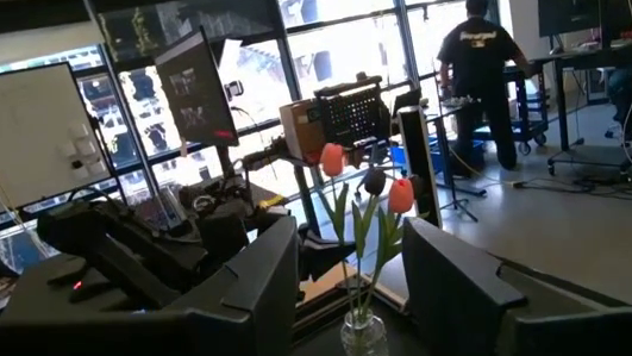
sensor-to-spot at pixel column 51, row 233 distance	2.0 feet
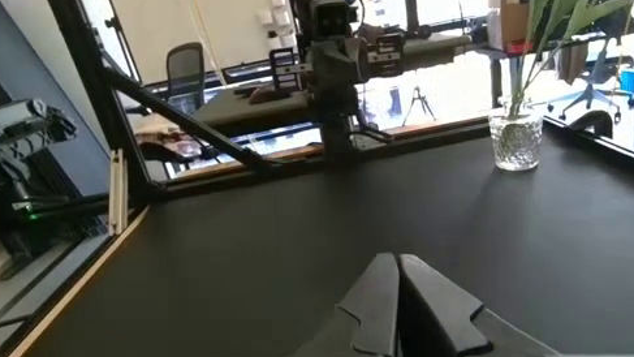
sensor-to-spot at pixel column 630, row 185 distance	1.5 feet
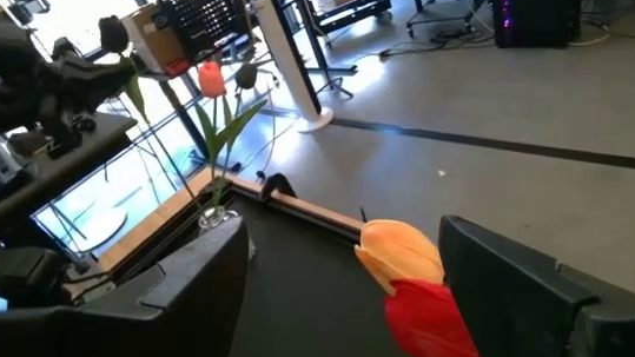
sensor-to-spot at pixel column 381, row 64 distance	10.4 feet
